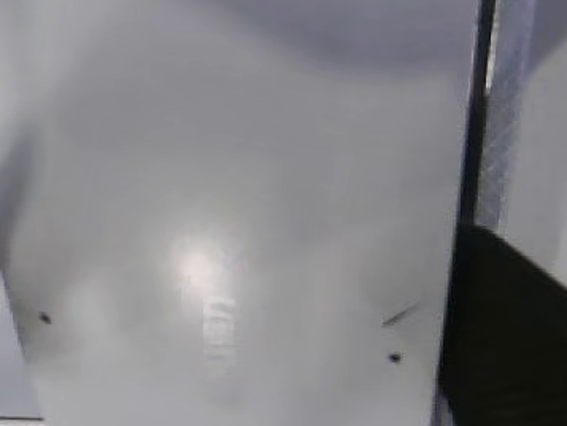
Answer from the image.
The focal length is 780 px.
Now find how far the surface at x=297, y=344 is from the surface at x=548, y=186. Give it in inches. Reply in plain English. The distance from the surface at x=548, y=186 to the surface at x=297, y=344 is 2.5 inches.
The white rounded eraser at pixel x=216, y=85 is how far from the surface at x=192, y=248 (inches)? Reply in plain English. In the real scene, the surface at x=192, y=248 and the white rounded eraser at pixel x=216, y=85 are separated by 1.0 inches, point to point.
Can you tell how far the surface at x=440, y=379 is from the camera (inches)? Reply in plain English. The camera is separated from the surface at x=440, y=379 by 4.8 inches.
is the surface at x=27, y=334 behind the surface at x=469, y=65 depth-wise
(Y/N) Y
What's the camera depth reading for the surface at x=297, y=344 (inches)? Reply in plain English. The surface at x=297, y=344 appears at a camera distance of 4.7 inches.
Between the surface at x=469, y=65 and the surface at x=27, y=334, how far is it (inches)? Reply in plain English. The distance of the surface at x=27, y=334 from the surface at x=469, y=65 is about 3.0 inches.
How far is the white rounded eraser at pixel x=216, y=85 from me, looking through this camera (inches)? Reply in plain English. The distance from the camera to the white rounded eraser at pixel x=216, y=85 is 3.8 inches.
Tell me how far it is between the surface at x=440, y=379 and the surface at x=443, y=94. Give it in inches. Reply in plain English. The Euclidean distance from the surface at x=440, y=379 to the surface at x=443, y=94 measures 1.8 inches.
